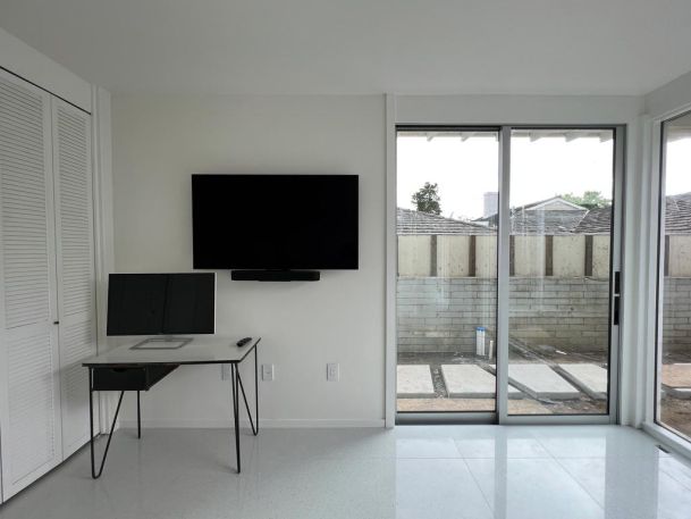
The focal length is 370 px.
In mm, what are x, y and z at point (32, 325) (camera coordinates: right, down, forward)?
(-1844, 387, 2184)

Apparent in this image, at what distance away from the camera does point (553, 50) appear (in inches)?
84.7

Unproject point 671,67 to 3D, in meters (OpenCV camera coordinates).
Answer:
(2.08, -1.23, 2.37)

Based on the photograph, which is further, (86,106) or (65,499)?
(86,106)

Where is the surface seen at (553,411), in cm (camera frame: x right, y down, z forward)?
(168, 123, 300)

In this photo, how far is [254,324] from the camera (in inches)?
111

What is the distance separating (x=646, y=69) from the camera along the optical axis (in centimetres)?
241

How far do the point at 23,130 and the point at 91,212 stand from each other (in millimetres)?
660

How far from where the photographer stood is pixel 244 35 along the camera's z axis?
200cm

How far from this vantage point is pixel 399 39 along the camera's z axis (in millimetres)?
2041

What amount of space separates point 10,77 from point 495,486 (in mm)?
3594

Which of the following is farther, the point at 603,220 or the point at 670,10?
the point at 603,220

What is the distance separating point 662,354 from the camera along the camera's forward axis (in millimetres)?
2799

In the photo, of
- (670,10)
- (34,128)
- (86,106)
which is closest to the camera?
(670,10)

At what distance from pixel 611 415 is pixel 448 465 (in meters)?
1.56

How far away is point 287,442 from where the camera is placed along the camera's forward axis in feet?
8.71

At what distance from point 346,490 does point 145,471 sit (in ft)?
4.14

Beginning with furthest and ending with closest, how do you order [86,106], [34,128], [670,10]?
[86,106] → [34,128] → [670,10]

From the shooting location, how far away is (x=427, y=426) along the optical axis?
9.56ft

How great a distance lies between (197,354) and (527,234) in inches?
102

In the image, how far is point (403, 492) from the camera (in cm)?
213

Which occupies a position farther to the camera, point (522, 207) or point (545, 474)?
point (522, 207)

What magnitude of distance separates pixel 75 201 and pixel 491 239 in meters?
3.04
